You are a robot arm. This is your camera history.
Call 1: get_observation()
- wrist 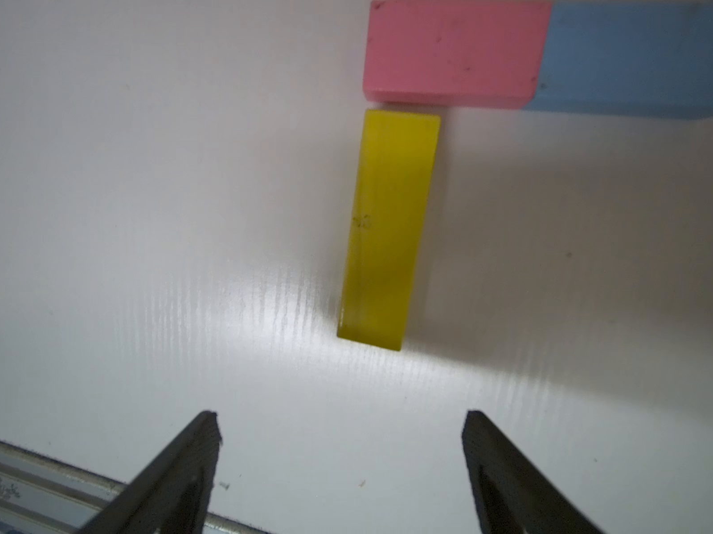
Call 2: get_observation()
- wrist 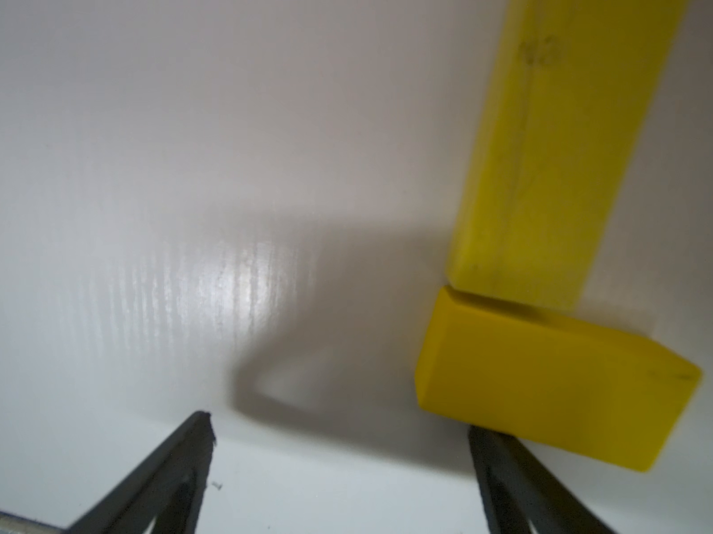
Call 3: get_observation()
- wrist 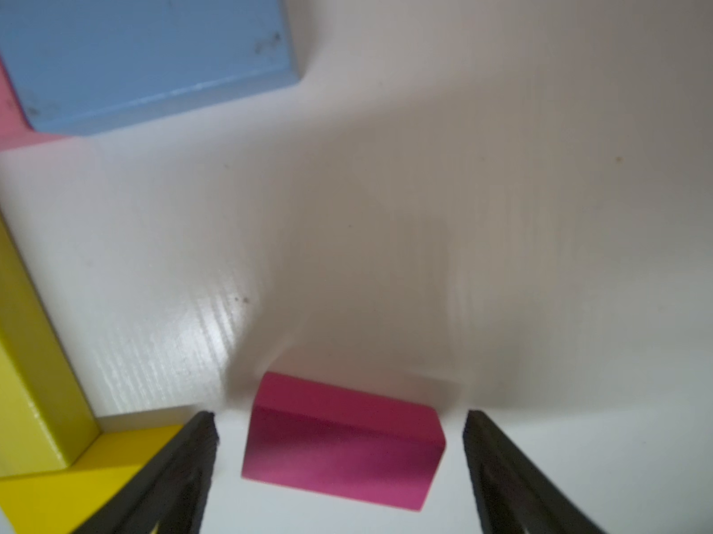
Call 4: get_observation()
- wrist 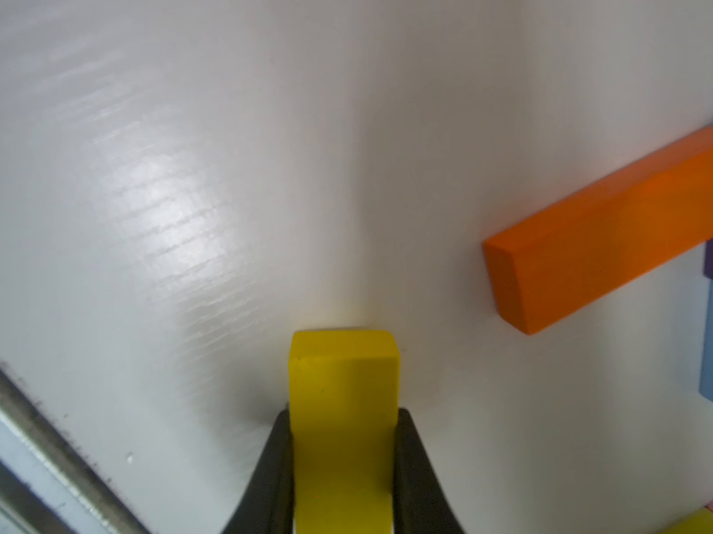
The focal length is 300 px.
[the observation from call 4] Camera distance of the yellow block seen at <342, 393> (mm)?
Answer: Around 79 mm.
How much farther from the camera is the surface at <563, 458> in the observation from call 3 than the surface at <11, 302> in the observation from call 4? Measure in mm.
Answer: 51 mm.
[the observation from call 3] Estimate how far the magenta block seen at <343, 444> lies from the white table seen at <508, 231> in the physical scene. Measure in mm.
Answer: Around 79 mm.
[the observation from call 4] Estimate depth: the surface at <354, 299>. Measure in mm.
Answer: Around 95 mm.
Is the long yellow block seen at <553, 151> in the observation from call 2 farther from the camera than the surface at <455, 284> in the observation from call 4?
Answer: No.
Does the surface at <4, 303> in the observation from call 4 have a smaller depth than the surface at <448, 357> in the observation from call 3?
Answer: Yes.
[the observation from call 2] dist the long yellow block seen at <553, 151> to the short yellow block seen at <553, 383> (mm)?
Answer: Around 54 mm.
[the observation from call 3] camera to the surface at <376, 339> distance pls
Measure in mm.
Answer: Around 101 mm.
